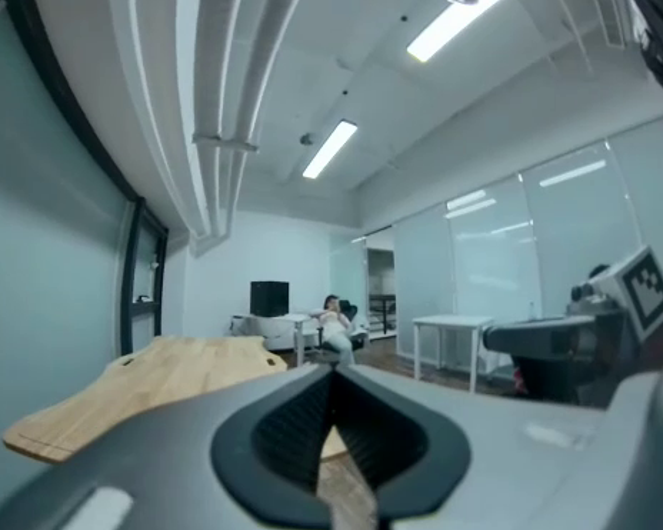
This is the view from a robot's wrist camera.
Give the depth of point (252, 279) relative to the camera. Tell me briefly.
Roughly 3.66 meters.
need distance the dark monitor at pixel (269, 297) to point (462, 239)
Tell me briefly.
2.83 meters or so.
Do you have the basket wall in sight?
no
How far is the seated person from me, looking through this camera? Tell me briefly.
Roughly 3.00 meters.
